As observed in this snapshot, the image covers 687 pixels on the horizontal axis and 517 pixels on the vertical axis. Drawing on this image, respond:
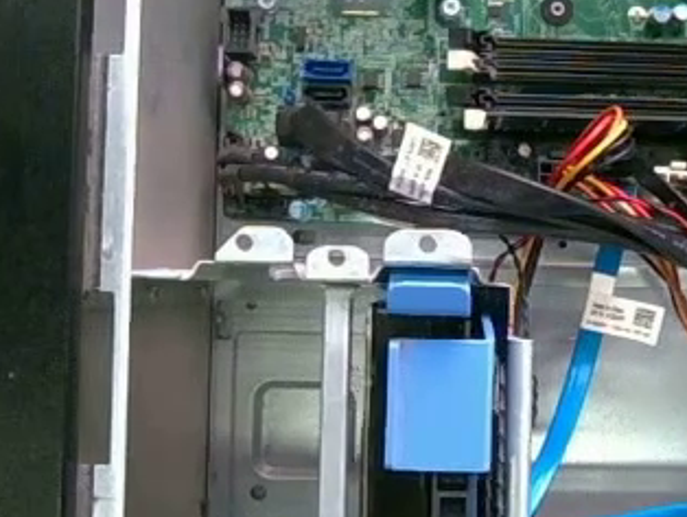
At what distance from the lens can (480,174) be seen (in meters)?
0.237

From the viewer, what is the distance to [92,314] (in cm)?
16.6

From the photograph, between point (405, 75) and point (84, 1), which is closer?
point (84, 1)

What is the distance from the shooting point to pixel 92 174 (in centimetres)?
16.7

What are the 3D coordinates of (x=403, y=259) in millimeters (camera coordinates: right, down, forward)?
(12, 0, 170)

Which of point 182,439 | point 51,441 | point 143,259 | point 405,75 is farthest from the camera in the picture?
point 405,75

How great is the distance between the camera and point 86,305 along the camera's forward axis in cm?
16.6

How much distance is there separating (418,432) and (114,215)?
0.071 meters

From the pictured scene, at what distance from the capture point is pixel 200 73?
0.971ft

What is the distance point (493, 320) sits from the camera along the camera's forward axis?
0.184 metres

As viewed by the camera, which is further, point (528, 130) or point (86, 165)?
point (528, 130)

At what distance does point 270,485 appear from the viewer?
1.075ft

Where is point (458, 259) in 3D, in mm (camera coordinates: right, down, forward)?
(23, 0, 170)

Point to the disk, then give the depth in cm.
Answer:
(429, 384), 17.1 cm

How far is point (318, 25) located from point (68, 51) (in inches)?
6.50

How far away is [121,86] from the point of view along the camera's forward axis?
16.9 cm

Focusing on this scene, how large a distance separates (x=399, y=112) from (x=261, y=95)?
0.050 meters

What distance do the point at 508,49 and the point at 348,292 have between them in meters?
0.161
